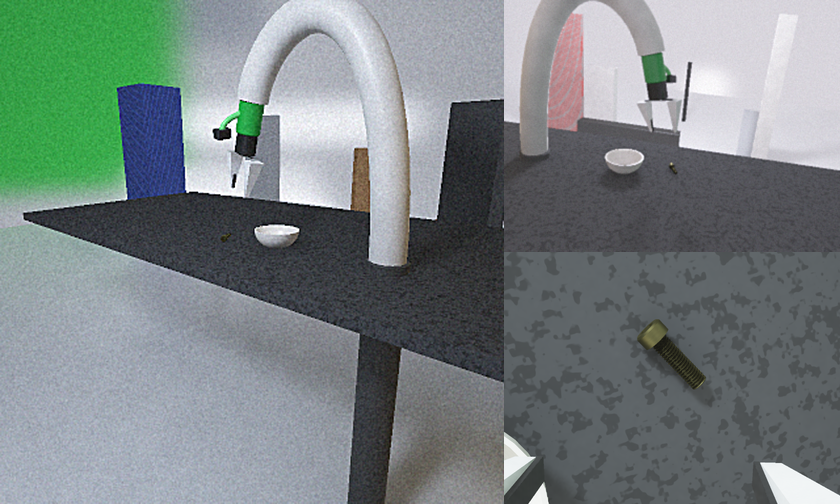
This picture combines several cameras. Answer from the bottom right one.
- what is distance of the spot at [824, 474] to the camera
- 311 mm
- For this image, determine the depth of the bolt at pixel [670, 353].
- 260 mm
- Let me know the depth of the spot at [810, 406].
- 300 mm
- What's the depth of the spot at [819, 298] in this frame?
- 289 mm
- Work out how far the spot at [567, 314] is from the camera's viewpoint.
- 258 mm
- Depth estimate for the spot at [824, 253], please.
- 284 mm
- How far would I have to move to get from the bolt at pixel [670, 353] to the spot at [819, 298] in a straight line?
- 113 mm
